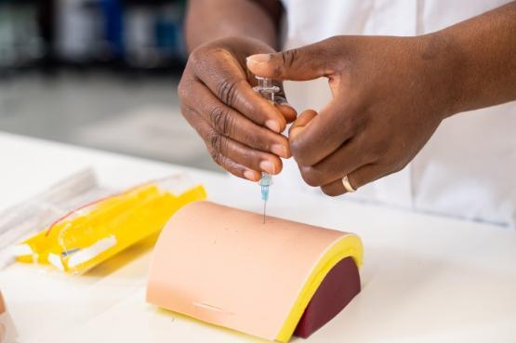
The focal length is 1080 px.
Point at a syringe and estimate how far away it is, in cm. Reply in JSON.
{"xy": [268, 95], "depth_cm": 77.8}
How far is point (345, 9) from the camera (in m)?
0.948
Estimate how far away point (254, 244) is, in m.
0.767
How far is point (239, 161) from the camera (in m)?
0.777
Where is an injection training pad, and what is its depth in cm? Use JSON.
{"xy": [253, 270], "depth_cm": 75.1}
